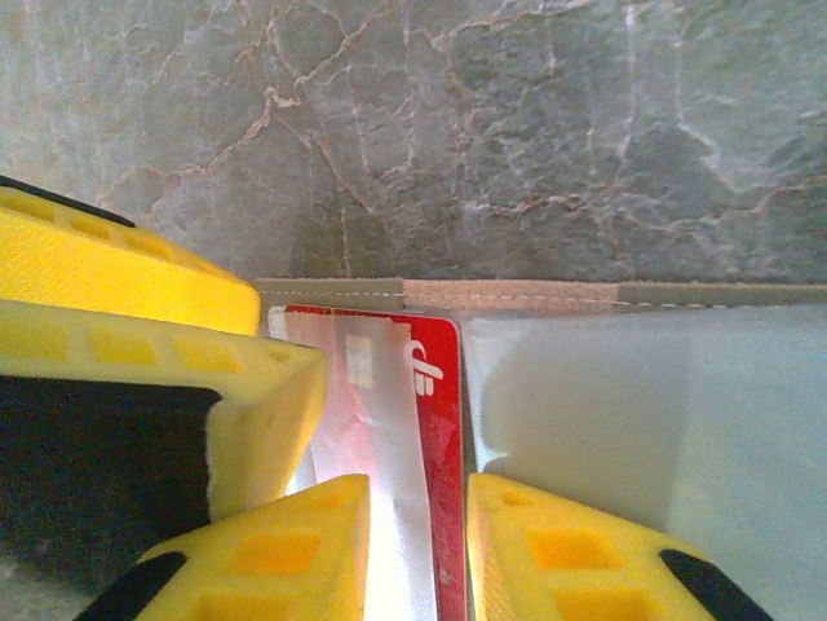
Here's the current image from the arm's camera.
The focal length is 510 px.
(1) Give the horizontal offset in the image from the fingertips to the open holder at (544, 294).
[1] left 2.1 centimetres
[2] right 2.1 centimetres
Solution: [2]
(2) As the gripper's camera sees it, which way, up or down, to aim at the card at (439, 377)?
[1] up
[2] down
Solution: [1]
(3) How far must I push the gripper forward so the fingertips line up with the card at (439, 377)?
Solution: 1.2 centimetres
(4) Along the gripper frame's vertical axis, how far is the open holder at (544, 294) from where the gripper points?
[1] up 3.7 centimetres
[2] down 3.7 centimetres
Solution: [1]
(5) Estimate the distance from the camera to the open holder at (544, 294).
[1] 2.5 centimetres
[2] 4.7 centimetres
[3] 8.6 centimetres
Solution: [3]
